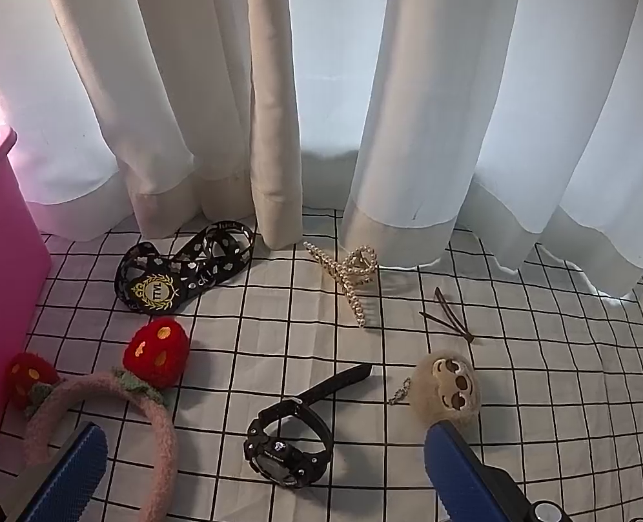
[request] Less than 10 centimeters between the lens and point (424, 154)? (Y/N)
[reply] N
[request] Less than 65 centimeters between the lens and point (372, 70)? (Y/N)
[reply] Y
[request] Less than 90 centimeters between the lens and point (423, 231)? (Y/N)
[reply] Y
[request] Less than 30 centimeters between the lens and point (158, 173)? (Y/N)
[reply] N
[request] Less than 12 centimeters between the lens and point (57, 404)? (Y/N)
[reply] N
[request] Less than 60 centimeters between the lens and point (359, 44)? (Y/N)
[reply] Y
